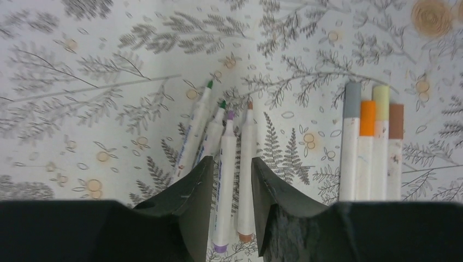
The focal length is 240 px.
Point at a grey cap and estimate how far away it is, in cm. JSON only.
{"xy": [352, 91], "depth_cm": 20.1}
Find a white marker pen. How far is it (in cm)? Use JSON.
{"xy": [351, 125], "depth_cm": 19.7}
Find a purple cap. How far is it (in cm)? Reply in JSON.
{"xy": [220, 249], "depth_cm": 18.4}
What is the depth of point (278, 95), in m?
0.203
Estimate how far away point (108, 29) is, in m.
0.196
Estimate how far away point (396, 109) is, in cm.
19.8
